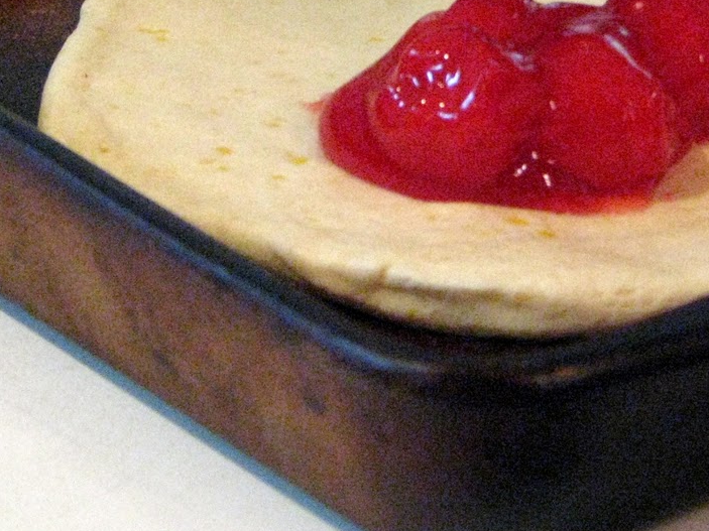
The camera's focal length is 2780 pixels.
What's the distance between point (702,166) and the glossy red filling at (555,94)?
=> About 1 inch
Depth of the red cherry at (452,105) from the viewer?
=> About 12 inches
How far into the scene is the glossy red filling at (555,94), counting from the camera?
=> About 12 inches
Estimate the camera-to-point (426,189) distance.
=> About 12 inches
